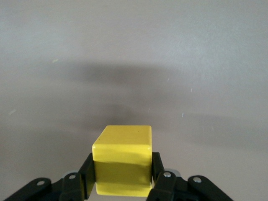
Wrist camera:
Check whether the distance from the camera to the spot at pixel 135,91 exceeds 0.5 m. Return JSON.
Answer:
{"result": false}
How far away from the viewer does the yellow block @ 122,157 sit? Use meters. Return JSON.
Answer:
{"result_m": 0.136}
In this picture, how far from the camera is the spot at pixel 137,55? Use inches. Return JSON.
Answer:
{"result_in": 10.6}
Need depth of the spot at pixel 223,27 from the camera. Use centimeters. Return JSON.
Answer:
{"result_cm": 24.1}
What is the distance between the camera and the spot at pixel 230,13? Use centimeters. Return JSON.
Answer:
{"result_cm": 23.6}
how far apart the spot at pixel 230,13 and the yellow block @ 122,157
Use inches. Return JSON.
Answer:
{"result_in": 9.9}
